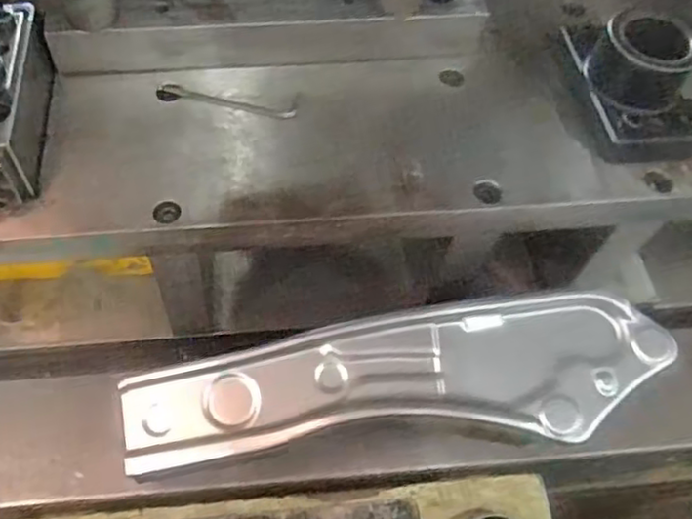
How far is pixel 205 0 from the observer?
0.517 m

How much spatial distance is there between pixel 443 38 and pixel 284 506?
44.2cm

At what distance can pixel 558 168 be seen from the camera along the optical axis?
0.533m

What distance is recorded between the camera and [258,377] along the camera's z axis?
0.539 metres

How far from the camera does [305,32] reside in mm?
529

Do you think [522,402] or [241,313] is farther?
[241,313]

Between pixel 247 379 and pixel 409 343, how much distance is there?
5.38 inches

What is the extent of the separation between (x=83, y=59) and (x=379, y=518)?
477mm

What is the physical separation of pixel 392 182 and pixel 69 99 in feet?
0.896

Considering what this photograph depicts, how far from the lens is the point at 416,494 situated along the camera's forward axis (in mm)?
639

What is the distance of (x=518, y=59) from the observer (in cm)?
58.8

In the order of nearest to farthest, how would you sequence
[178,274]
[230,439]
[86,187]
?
[86,187] → [230,439] → [178,274]

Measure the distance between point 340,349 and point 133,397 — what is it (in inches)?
6.77

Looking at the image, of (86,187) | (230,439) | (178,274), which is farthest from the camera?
(178,274)

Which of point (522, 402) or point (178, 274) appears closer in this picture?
point (522, 402)

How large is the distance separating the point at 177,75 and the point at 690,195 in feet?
1.366

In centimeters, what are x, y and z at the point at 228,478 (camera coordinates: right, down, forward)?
(-11.0, 19.8, 61.3)

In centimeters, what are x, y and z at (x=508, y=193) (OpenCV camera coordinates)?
(12.1, -5.2, 51.3)

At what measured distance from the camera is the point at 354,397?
0.548m

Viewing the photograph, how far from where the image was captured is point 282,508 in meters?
0.618

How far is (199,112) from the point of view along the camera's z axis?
0.516 meters

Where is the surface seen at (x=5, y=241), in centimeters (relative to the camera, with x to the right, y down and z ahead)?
(-24.7, -1.3, 45.3)

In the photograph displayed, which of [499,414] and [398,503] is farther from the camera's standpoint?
[398,503]
